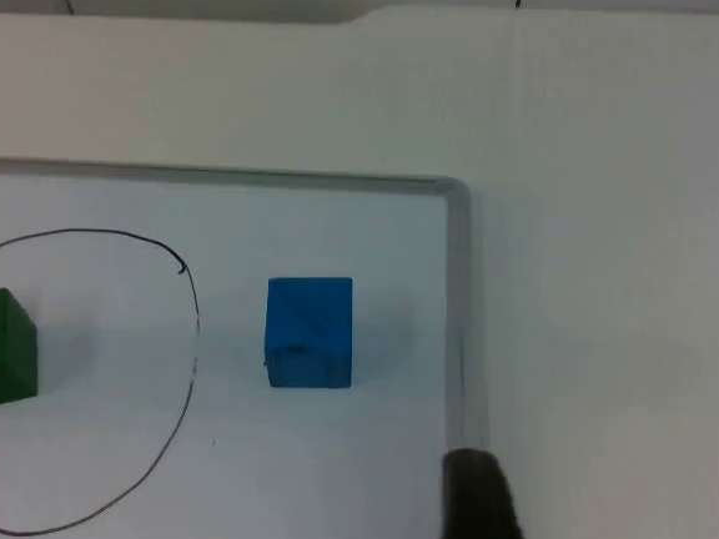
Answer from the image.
| closest between pixel x=5, y=241 and pixel x=422, y=527 | pixel x=422, y=527 |
| pixel x=29, y=538 or pixel x=584, y=270 farther away | pixel x=584, y=270 |
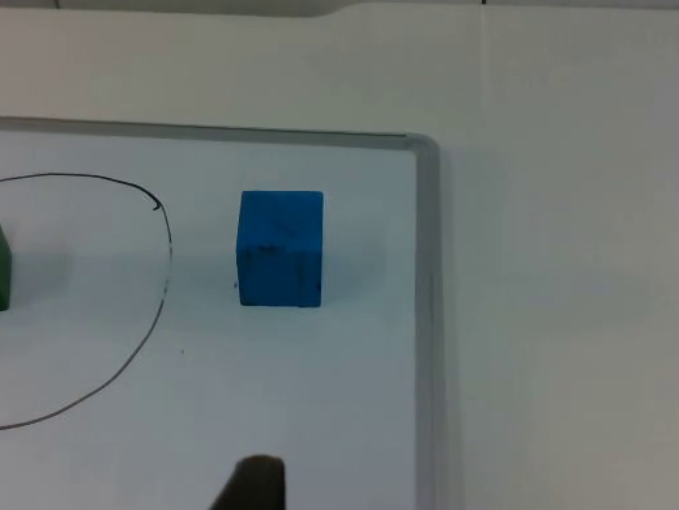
| closest between pixel x=284, y=139 and pixel x=519, y=270 | pixel x=519, y=270 |
